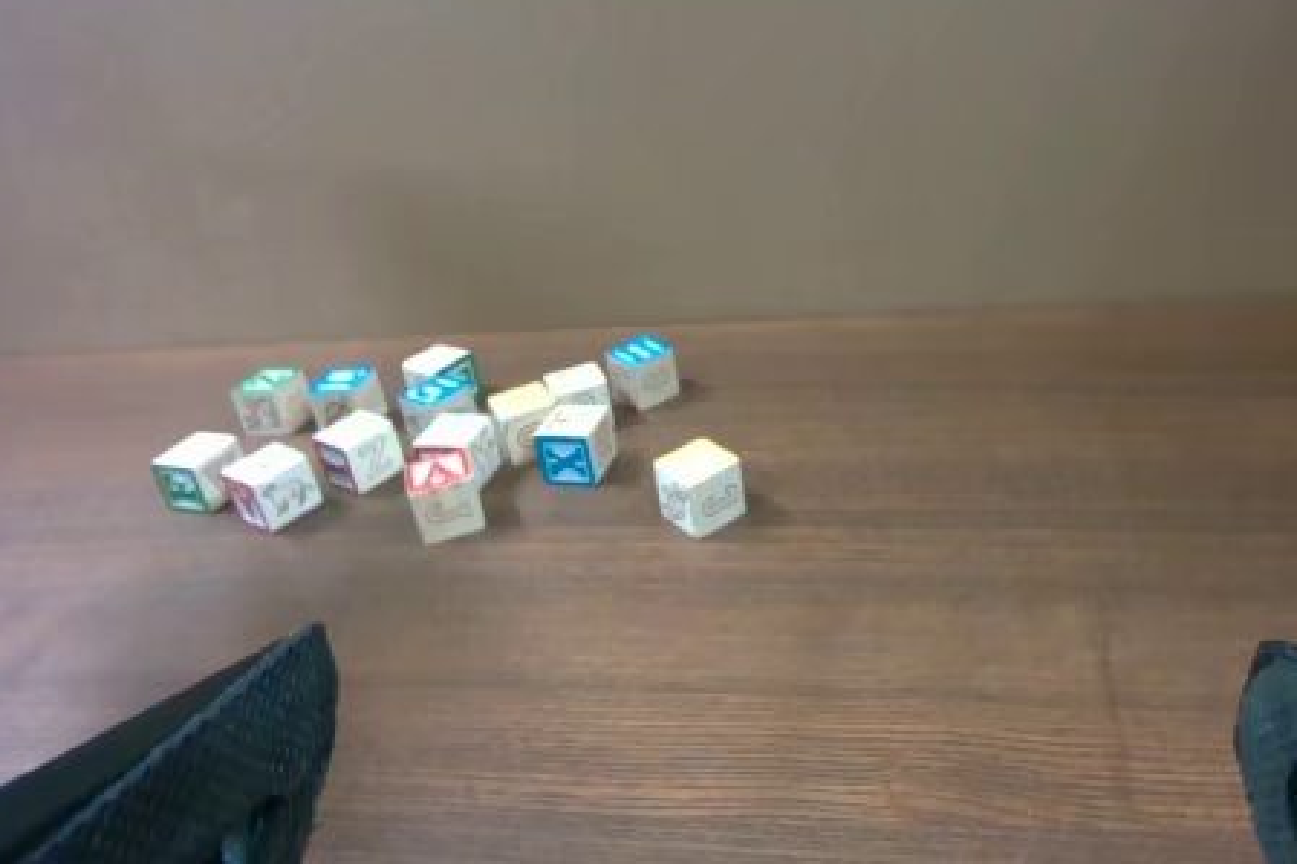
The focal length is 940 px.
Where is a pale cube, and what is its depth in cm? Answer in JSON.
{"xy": [272, 391], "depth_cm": 53.7}
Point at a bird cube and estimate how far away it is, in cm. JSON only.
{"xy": [272, 489], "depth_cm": 45.4}
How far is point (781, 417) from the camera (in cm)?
51.4
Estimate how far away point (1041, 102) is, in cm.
56.1
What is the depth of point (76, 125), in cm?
62.8
